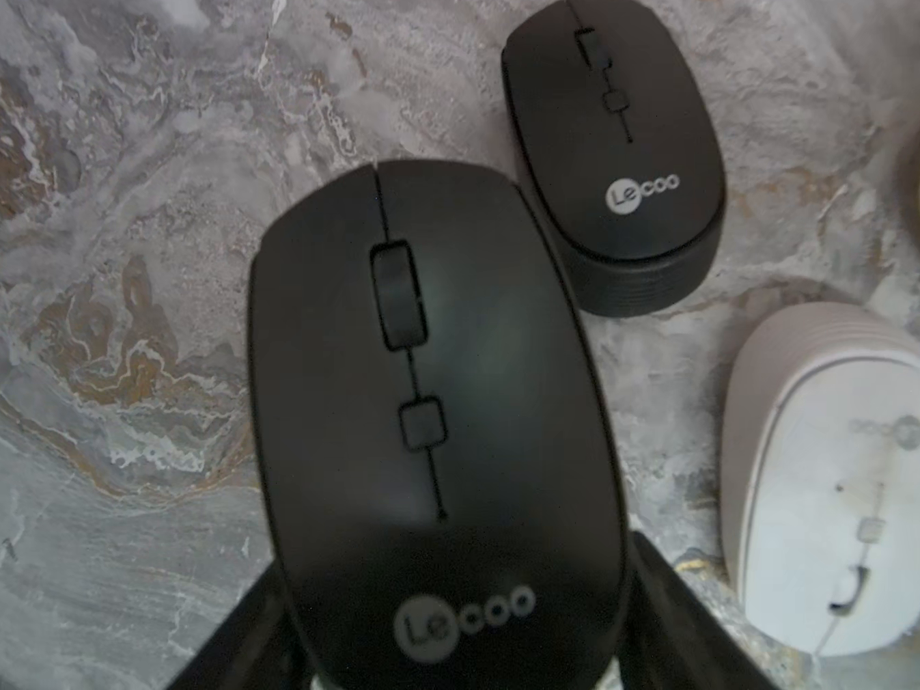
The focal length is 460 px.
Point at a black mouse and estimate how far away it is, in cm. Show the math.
Position in the image: (620, 158)
Opposite edges: (562, 1), (670, 303)
Size in the image = √((670 − 562)² + (303 − 1)²) = 321 px
Physical size ≈ 9.4 cm
Distance from the camera = focal length × physical size / size in the image = 460 × 9.4 / 321 = 13.5 cm
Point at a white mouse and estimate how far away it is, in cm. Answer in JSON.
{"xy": [843, 418], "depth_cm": 11.9}
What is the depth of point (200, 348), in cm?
15.6
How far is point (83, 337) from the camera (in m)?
0.157
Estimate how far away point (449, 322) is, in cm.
6.6
